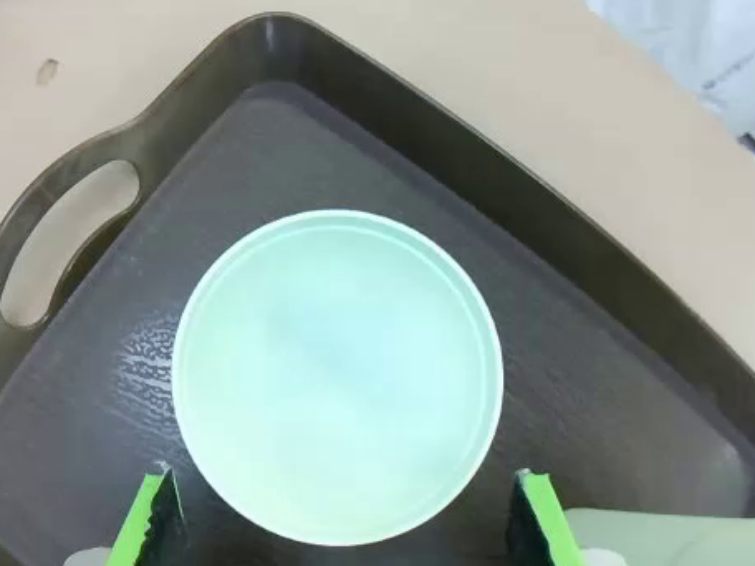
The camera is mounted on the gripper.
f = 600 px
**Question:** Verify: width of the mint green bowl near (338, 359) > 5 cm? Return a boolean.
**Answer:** True

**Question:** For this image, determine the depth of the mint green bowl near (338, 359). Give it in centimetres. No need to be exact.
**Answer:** The z-distance from the camera to the mint green bowl near (338, 359) is 22 cm.

